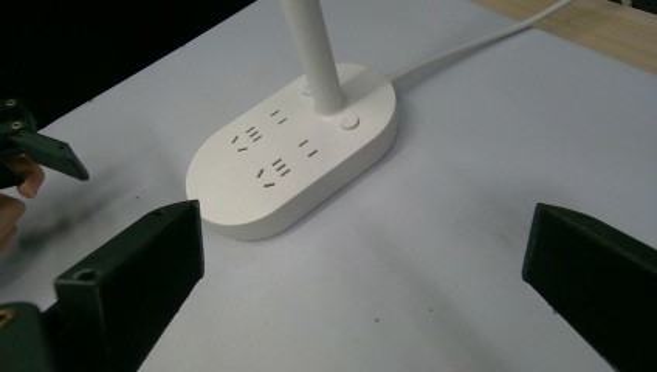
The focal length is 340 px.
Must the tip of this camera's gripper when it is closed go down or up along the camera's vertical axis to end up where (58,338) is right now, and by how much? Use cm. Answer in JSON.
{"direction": "down", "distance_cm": 1.8}

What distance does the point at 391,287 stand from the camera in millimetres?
213

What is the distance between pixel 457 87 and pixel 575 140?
9.7 centimetres

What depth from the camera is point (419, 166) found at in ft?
0.837

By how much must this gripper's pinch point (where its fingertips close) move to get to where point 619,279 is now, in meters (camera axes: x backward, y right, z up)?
(0.046, 0.049, -0.012)

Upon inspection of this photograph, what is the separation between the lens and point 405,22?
0.352m

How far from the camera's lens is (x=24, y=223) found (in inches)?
12.29

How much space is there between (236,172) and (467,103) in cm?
19.4

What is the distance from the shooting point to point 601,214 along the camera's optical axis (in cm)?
20.8

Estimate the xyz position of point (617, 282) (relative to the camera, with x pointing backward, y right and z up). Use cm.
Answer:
(-6.6, 5.7, -1.9)

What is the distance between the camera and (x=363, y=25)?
364 millimetres

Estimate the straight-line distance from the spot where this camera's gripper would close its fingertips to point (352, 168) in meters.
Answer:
0.136

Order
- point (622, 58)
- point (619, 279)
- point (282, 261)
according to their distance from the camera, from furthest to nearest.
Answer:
point (622, 58) → point (282, 261) → point (619, 279)

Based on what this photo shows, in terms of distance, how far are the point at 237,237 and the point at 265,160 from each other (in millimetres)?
60

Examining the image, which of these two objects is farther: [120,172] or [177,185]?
[120,172]

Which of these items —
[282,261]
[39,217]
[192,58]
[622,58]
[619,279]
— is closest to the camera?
[619,279]

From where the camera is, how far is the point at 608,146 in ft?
0.755

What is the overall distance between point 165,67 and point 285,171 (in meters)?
0.264

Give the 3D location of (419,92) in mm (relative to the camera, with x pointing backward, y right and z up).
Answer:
(-295, 80, 82)

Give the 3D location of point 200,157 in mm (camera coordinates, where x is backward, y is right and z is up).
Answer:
(-267, -101, 22)

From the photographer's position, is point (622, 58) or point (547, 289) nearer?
point (547, 289)

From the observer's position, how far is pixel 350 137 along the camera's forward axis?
0.803 ft

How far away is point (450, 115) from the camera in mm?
275

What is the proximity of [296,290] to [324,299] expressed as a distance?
0.020 meters

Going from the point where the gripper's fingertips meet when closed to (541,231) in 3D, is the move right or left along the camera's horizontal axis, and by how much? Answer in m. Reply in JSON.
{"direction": "right", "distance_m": 0.044}

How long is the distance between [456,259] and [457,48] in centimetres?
19.4

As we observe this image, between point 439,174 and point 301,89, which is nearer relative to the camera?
point 439,174
